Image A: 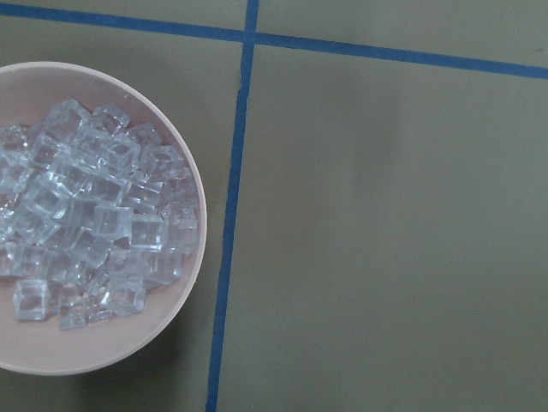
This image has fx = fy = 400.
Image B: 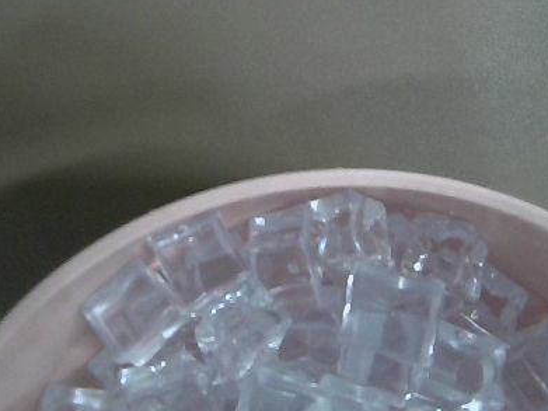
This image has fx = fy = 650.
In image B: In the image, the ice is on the left.
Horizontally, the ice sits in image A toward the left.
